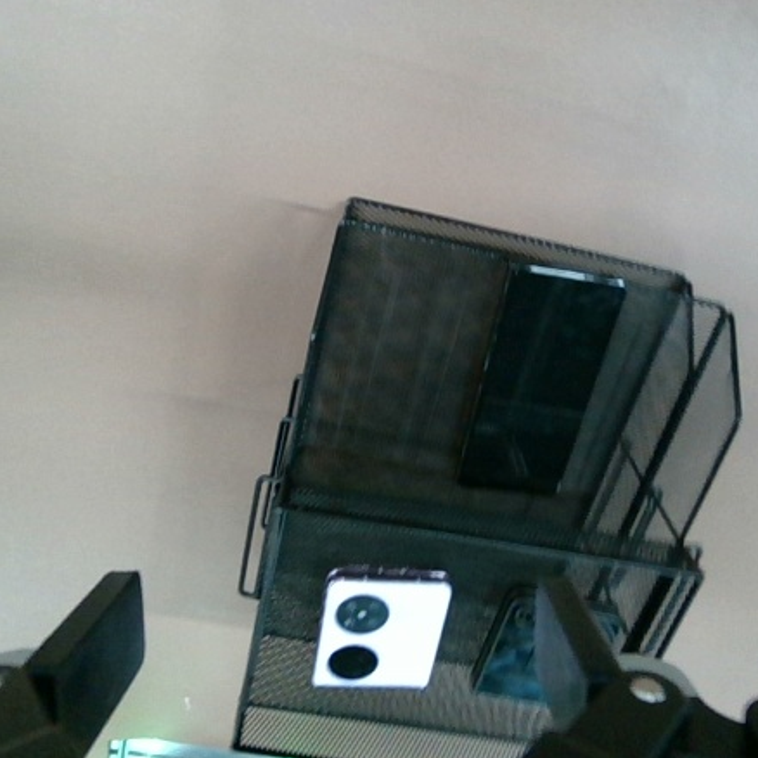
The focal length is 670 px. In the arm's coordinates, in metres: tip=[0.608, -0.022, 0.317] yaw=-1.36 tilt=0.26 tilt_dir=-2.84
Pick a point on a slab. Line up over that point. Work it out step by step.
Slab: at (542, 378)
Spot straight below the gripper: (358, 266)
Error right in the picture ≈ 0.126 m
Error up in the picture ≈ -0.075 m
Picture right, in the arm's axes = (cos(yaw), sin(yaw)) = (cos(-1.36), sin(-1.36)) = (0.209, -0.978)
Picture up, in the arm's axes = (-sin(yaw), cos(yaw)) = (0.978, 0.209)
Move = error right · picture right + error up · picture up = 0.126 · (0.209, -0.978) + (-0.075) · (0.978, 0.209) = (-0.047, -0.139) m
Goal = tip + move = (0.608, -0.022) + (-0.047, -0.139) = (0.561, -0.161) m
Distance to move = √((-0.047)² + (-0.139)²) = 0.147 m
Lined up already (within 0.02 m)? 0.147 ≥ 0.02, so no
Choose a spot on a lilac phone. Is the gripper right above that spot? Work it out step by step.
Lilac phone: at (383, 629)
Spot straight below the gripper: (358, 266)
Error right in the picture ≈ 0.011 m
Error up in the picture ≈ -0.183 m
Picture right, in the arm's axes = (cos(yaw), sin(yaw)) = (cos(-1.36), sin(-1.36)) = (0.209, -0.978)
Picture up, in the arm's axes = (-sin(yaw), cos(yaw)) = (0.978, 0.209)
Move = error right · picture right + error up · picture up = 0.011 · (0.209, -0.978) + (-0.183) · (0.978, 0.209) = (-0.177, -0.049) m
Goal = tip + move = (0.608, -0.022) + (-0.177, -0.049) = (0.431, -0.071) m
Distance to move = √((-0.177)² + (-0.049)²) = 0.184 m
Lined up (within 0.02 m)? 0.184 ≥ 0.02, so no
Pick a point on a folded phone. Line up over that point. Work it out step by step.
Folded phone: at (511, 648)
Spot straight below the gripper: (358, 266)
Error right in the picture ≈ 0.093 m
Error up in the picture ≈ -0.216 m
Picture right, in the arm's axes = (cos(yaw), sin(yaw)) = (cos(-1.36), sin(-1.36)) = (0.209, -0.978)
Picture up, in the arm's axes = (-sin(yaw), cos(yaw)) = (0.978, 0.209)
Move = error right · picture right + error up · picture up = 0.093 · (0.209, -0.978) + (-0.216) · (0.978, 0.209) = (-0.192, -0.136) m
Goal = tip + move = (0.608, -0.022) + (-0.192, -0.136) = (0.416, -0.158) m
Distance to move = √((-0.192)² + (-0.136)²) = 0.235 m
Lined up already (within 0.02 m)? 0.235 ≥ 0.02, so no
